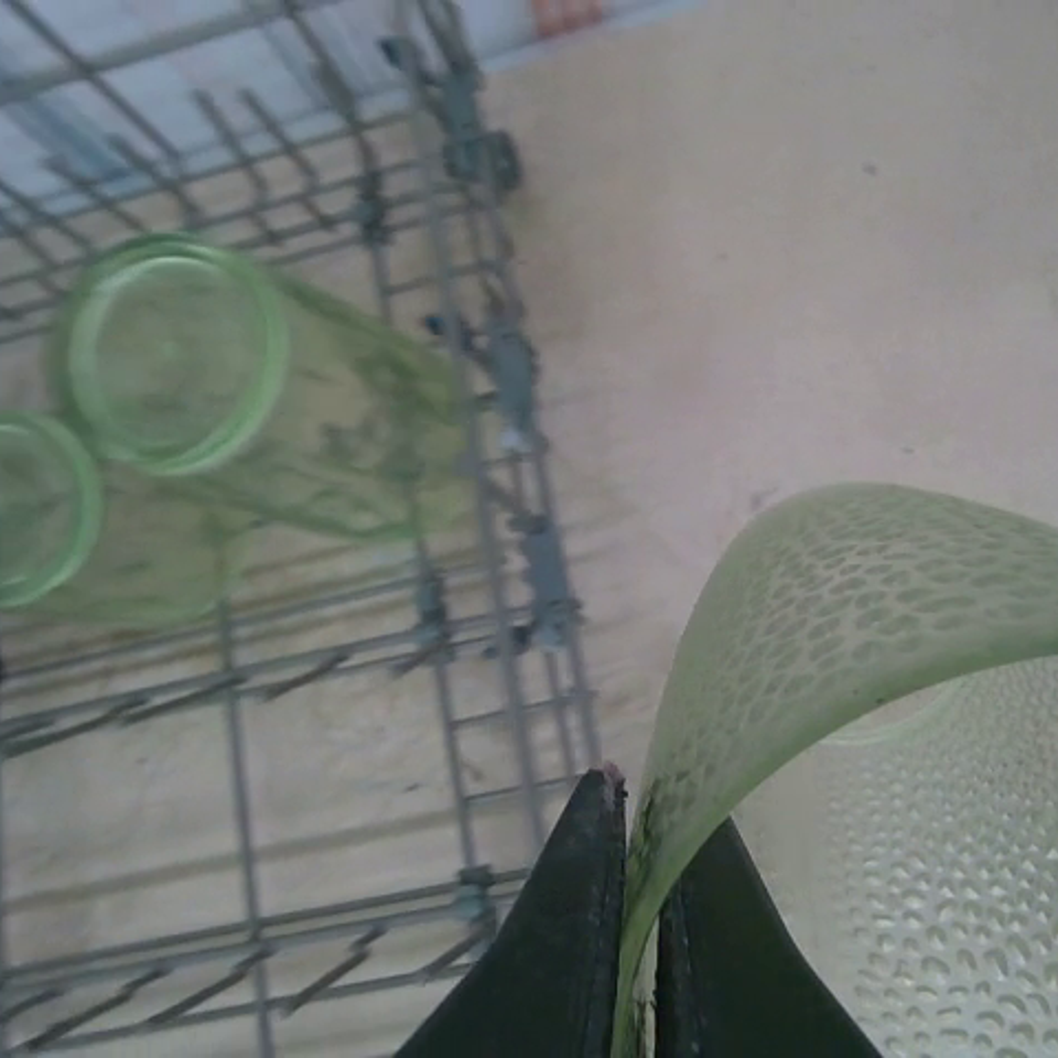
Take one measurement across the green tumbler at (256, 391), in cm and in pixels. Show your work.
Physical size ≈ 14.1 cm
Edge pixels: (64, 310), (460, 478)
Apparent size = √((460 - 64)² + (478 - 310)²) = 430 px
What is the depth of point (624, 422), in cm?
38.3
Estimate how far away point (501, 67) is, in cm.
43.4
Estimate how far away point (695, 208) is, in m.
0.400
